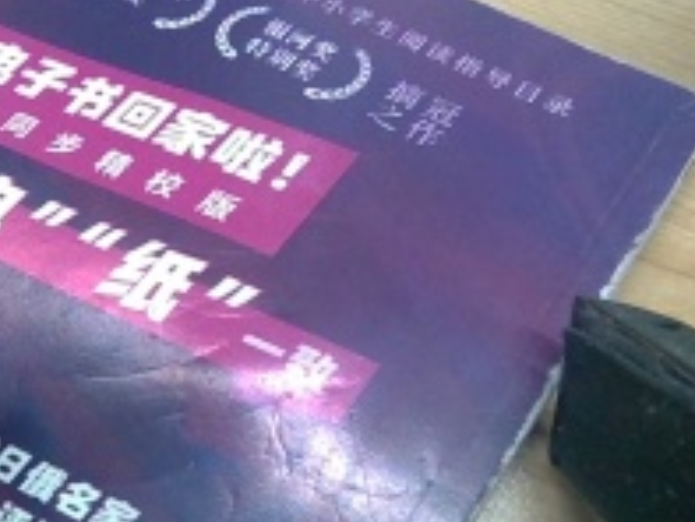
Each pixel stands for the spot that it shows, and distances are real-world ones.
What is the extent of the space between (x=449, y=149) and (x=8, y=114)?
0.073 m

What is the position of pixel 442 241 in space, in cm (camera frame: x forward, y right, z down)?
(11.6, 1.3, -0.3)

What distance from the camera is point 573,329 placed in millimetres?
89

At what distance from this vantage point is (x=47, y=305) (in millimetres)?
104

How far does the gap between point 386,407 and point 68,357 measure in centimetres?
4.3

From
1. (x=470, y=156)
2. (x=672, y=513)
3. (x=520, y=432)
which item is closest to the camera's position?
(x=672, y=513)

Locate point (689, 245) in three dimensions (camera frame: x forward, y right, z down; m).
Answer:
(0.128, 0.051, -0.002)

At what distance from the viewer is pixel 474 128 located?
5.03 inches

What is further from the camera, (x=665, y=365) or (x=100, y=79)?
(x=100, y=79)

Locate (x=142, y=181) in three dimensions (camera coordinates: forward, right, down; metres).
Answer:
(0.117, -0.032, -0.012)

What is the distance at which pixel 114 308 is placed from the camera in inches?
4.13

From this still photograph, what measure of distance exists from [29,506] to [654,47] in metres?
0.132

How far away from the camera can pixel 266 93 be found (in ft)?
0.422

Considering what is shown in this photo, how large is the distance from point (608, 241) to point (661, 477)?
1.87 inches

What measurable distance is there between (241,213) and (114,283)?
2.2cm

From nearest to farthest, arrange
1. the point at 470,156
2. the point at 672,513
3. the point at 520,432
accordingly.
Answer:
1. the point at 672,513
2. the point at 520,432
3. the point at 470,156

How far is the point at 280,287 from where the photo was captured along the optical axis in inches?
4.28

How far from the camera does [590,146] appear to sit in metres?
0.127

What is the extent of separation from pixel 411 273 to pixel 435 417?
0.021m

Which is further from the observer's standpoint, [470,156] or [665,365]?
[470,156]

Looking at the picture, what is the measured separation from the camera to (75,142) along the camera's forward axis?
120 mm

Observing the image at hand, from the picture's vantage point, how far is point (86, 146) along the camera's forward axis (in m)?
0.120

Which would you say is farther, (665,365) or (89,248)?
(89,248)
